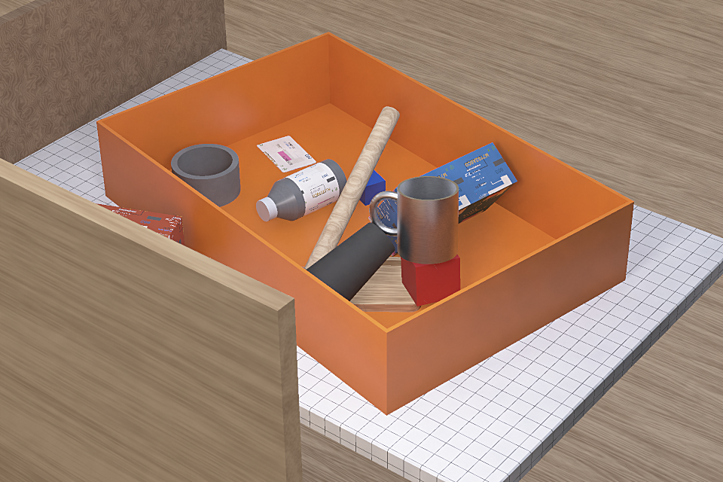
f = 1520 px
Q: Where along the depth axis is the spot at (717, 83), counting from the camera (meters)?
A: 4.26 m.
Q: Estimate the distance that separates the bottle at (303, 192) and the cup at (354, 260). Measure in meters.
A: 0.23 m.
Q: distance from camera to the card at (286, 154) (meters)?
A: 2.19 m.
